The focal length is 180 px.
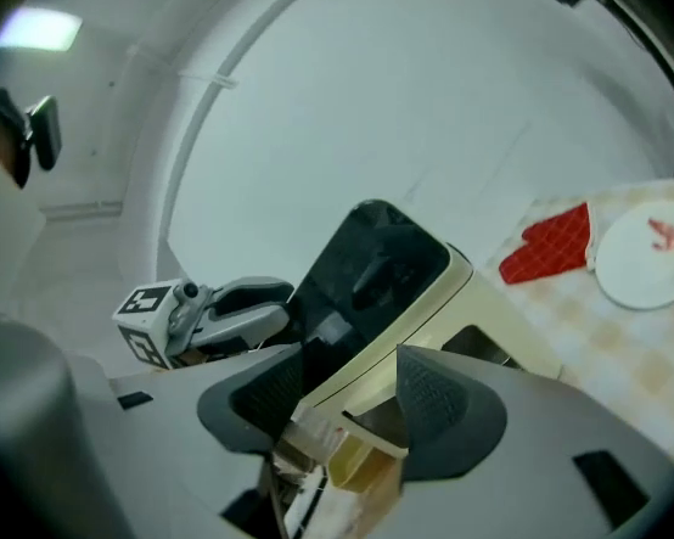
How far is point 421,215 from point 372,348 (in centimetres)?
42.2

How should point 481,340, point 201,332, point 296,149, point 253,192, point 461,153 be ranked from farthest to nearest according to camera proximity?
point 253,192, point 296,149, point 461,153, point 201,332, point 481,340

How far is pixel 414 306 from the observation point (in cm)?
12.2

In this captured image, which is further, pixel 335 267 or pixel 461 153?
pixel 461 153

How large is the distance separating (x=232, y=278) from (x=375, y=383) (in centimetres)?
81.7

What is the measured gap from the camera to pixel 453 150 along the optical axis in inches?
14.91

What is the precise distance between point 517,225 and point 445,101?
1.315 ft

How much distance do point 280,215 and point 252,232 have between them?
0.157m

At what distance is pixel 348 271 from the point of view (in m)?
0.137

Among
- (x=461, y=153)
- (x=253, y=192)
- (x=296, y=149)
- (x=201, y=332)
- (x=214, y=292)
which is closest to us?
(x=201, y=332)

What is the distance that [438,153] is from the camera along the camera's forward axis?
0.397 meters

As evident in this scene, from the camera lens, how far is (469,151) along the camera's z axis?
1.190ft

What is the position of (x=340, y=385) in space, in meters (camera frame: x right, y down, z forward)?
(0.002, 0.118, 0.172)

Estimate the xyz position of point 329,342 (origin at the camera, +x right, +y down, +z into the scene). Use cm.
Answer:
(-0.7, 6.5, 15.8)

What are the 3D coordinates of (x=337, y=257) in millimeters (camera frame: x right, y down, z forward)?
(0, -9, 138)

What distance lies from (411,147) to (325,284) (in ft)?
1.600

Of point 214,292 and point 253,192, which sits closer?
point 214,292

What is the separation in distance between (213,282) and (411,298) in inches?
40.06

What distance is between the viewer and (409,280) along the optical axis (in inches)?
4.72

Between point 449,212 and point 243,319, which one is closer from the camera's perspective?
point 243,319

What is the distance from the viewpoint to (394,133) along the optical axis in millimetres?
425

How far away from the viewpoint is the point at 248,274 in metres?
0.746

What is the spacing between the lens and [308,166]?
54.1 centimetres
